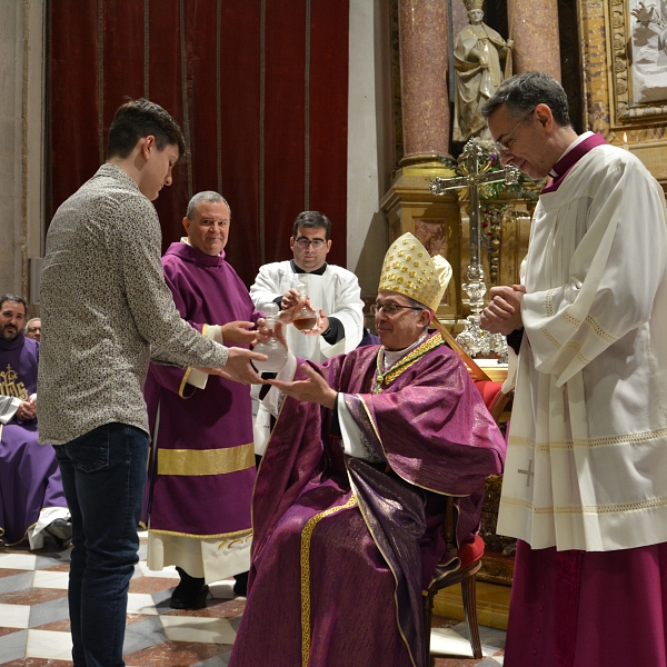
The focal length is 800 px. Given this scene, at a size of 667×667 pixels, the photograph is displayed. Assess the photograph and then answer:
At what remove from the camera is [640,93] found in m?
6.01

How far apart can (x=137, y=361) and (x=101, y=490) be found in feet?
1.19

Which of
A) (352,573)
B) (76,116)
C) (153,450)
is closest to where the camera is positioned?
(352,573)

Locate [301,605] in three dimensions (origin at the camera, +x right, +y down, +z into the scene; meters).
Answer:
(-0.10, 0.83, 2.47)

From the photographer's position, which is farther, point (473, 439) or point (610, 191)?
point (473, 439)

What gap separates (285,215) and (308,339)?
2496 mm

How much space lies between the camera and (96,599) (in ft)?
7.19

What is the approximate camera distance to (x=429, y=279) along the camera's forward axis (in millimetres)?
2885

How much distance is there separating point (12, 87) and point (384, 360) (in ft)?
15.4

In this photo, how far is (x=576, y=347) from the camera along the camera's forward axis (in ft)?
6.68

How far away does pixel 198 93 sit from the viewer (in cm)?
682

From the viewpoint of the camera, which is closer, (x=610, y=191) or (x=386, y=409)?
(x=610, y=191)

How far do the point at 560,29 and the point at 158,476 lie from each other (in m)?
5.18

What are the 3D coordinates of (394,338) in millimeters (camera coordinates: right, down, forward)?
(215, 18, 2857)

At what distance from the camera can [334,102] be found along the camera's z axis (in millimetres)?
6938

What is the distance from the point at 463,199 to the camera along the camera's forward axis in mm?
5770

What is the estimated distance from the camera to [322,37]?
6922 millimetres

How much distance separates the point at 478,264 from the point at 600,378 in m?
2.87

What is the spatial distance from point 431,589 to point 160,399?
1542 millimetres

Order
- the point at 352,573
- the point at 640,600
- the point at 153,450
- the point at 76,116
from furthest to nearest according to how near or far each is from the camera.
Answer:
1. the point at 76,116
2. the point at 153,450
3. the point at 352,573
4. the point at 640,600

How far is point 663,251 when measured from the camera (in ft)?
6.70

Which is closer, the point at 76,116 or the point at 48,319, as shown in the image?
the point at 48,319

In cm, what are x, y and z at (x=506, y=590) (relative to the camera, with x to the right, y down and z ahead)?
(72, 108, 337)
